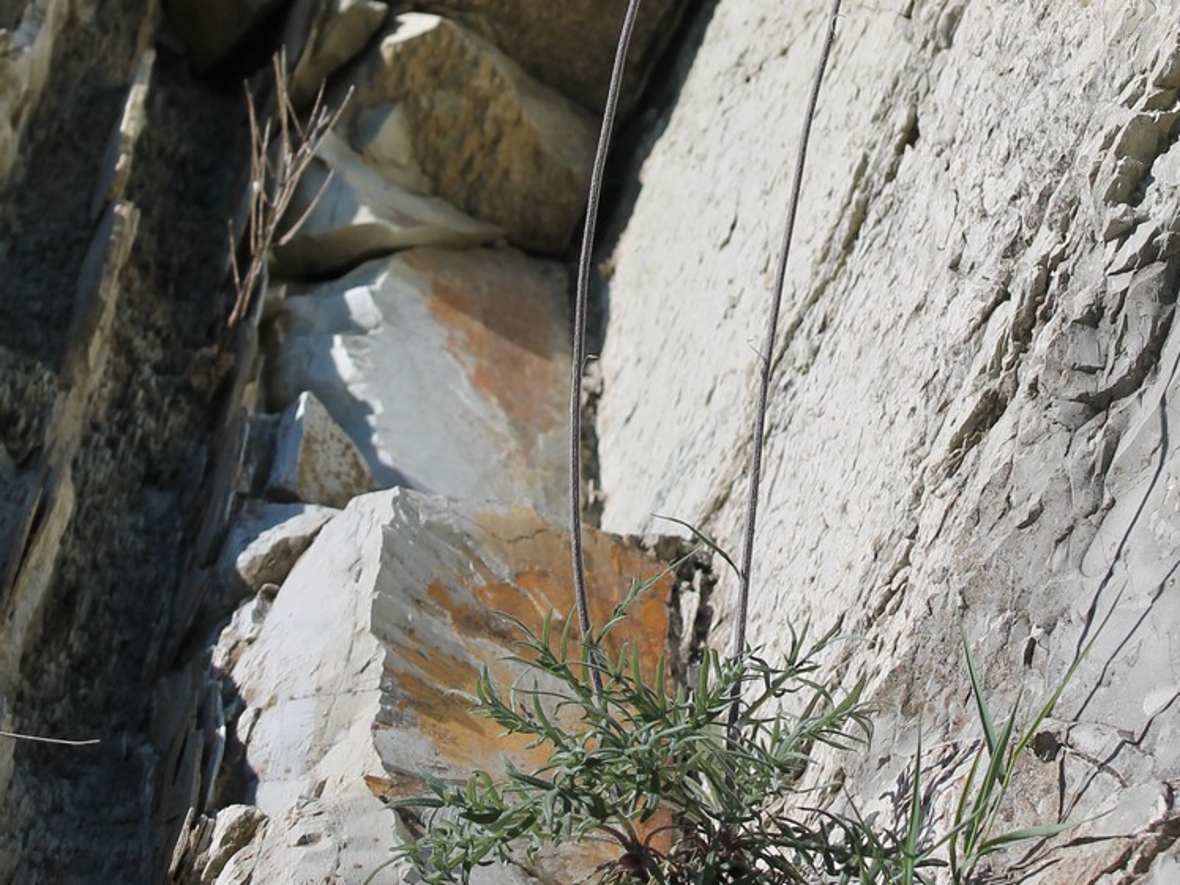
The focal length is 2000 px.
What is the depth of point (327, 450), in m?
4.37
